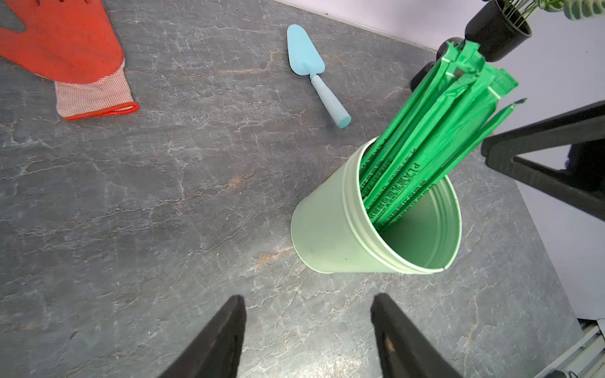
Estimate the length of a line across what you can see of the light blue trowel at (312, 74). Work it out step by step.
Actual size ≈ 19.9 cm
Edge pixels: (287, 30), (344, 127)
Apparent size = sqrt((344 - 287)^2 + (127 - 30)^2) = 113 px
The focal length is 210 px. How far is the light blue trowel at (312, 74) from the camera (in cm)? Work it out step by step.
Depth = focal length * actual size / apparent size = 210 * 19.9 / 113 = 37.0 cm
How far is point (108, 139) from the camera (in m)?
0.241
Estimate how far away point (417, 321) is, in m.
0.308
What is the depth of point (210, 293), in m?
0.229
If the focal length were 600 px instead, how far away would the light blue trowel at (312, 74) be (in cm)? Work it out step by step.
Depth = focal length * actual size / apparent size = 600 * 19.9 / 113 = 105.7 cm
